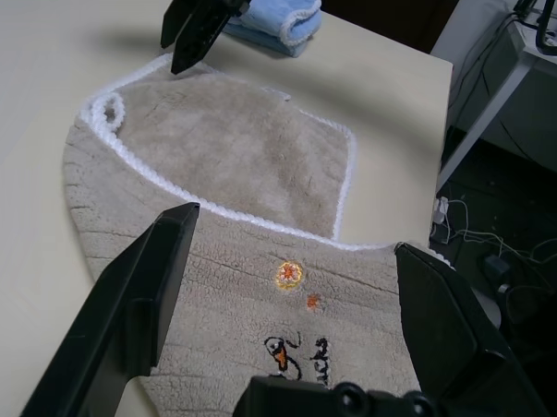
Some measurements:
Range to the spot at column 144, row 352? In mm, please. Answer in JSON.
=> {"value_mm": 83}
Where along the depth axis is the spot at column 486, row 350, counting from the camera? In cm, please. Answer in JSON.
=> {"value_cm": 7.8}
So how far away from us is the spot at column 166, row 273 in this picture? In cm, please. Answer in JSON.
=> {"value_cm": 8.4}
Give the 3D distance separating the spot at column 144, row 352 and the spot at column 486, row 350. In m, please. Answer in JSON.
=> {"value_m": 0.076}
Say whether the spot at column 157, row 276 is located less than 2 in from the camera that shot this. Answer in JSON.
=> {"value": false}
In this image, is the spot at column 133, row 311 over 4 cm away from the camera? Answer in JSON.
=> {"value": true}
